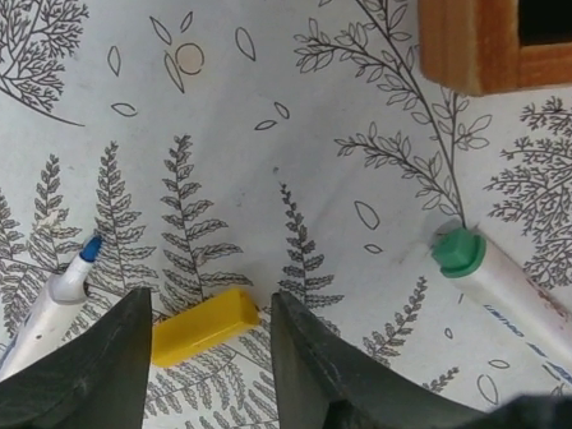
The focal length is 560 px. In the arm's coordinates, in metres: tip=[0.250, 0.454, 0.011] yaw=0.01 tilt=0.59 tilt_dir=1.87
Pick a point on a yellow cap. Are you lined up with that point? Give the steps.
Yellow cap: pixel (221, 318)
Spot straight below the gripper: (212, 295)
Error right in the picture ≈ 0.003 m
Error up in the picture ≈ -0.005 m
Picture right, in the arm's axes = (cos(yaw), sin(yaw)) = (cos(0.01), sin(0.01)) = (1.000, 0.010)
Picture up, in the arm's axes = (-sin(yaw), cos(yaw)) = (-0.010, 1.000)
Move = error right × picture right + error up × picture up = 0.003 × (1.000, 0.010) + (-0.005) × (-0.010, 1.000) = (0.003, -0.005) m
Goal = tip + move = (0.250, 0.454) + (0.003, -0.005) = (0.253, 0.449) m
Distance to move = √(0.003² + (-0.005)²) = 0.006 m
Lined up (within 0.02 m)? 0.006 < 0.02, so yes
